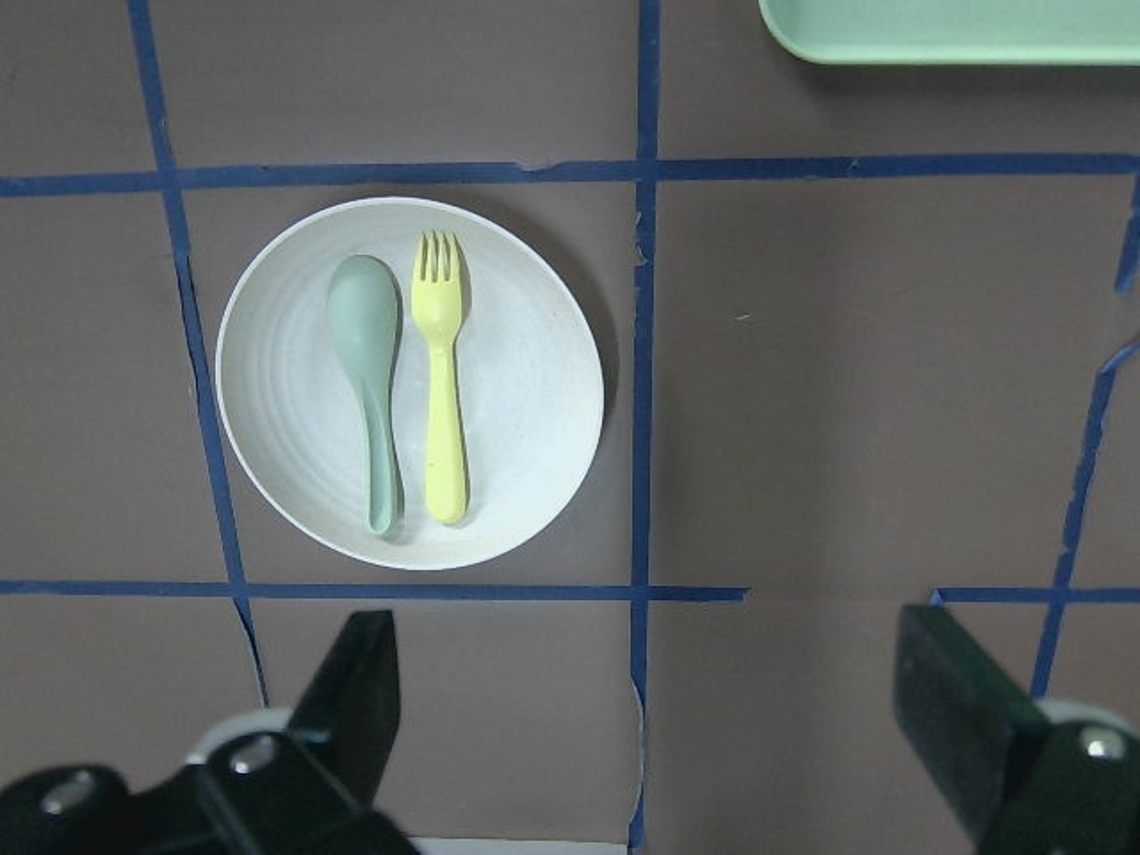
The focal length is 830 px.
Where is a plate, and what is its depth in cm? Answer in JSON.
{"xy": [528, 364], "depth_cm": 44.0}
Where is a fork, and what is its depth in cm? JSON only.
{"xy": [437, 276], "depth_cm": 41.7}
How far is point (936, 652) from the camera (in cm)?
12.7
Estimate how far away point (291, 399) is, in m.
0.449
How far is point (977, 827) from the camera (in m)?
0.111
